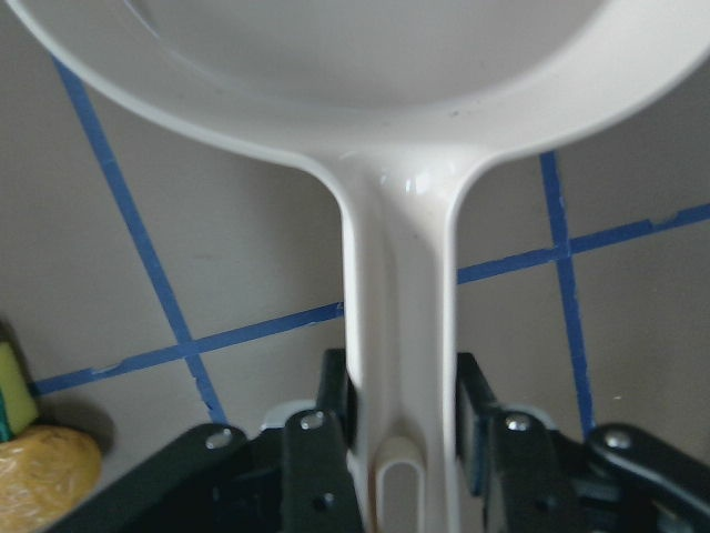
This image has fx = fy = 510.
the spot at pixel <287, 309> camera depth (m) ... 0.30
the spot at pixel <20, 99> or the spot at pixel <600, 402> farther away ... spot at pixel <600, 402>
the spot at pixel <141, 393> distance from lens (m) ... 0.31
range the spot at pixel <600, 402> to the spot at pixel <287, 309> (m) ... 0.21
estimated depth of the spot at pixel <578, 149> (m) ... 0.29
